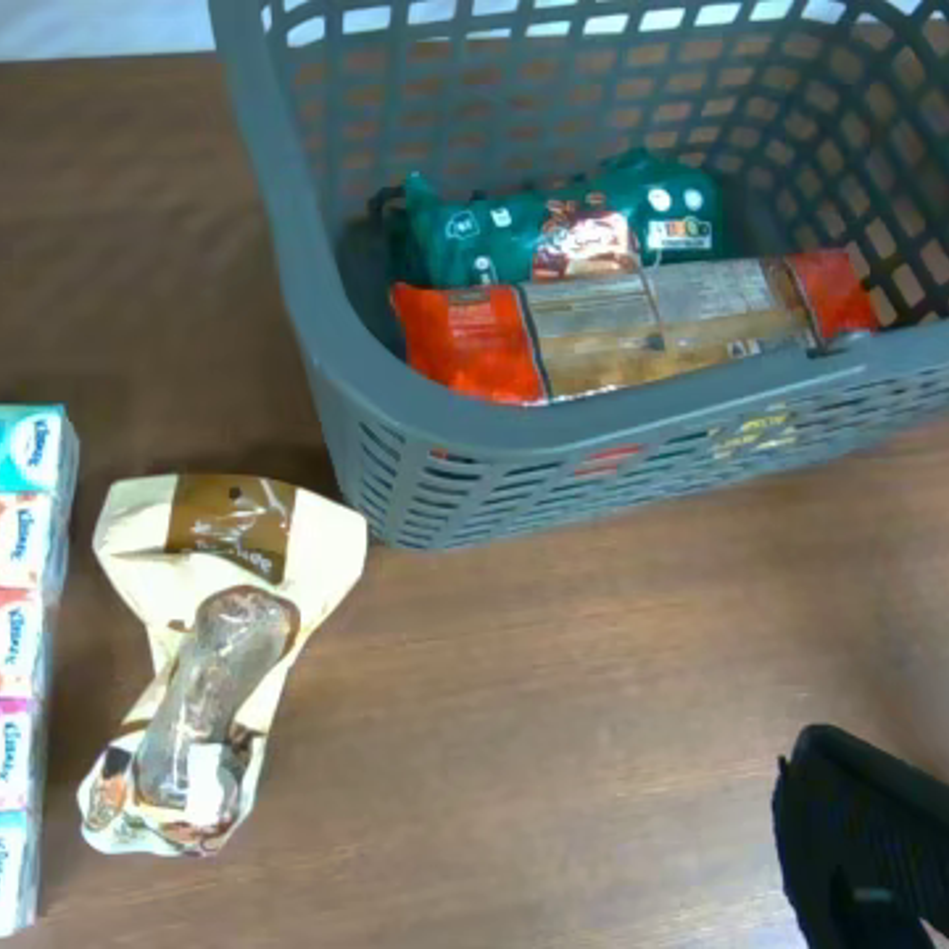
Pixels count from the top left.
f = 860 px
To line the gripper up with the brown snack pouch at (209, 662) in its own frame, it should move 8cm to the left and 21cm down.
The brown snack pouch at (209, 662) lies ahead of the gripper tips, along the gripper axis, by 29cm.
